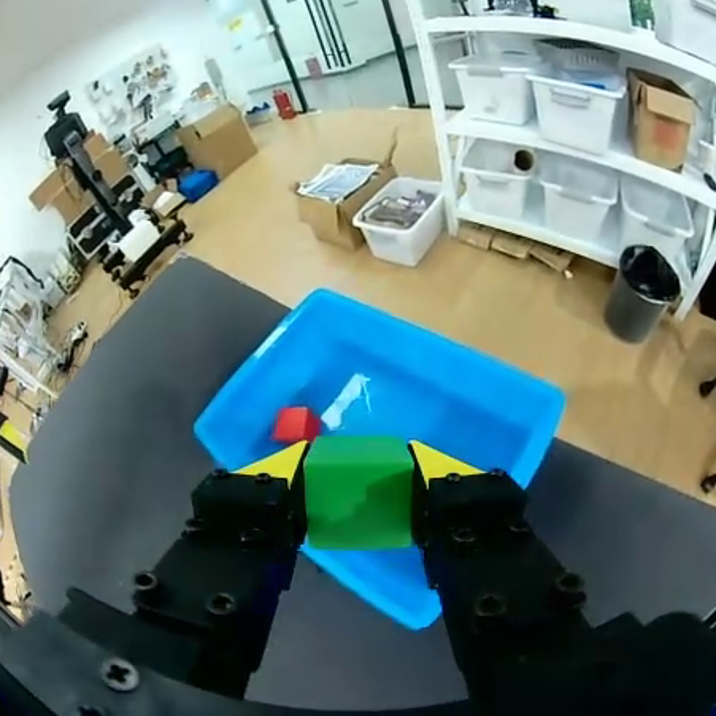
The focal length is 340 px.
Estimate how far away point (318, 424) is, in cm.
28.0
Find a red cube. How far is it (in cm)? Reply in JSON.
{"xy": [294, 424], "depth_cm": 26.3}
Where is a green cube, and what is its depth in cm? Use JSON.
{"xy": [358, 492], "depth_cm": 9.6}
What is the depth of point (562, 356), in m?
1.008
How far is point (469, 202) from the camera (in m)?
1.358
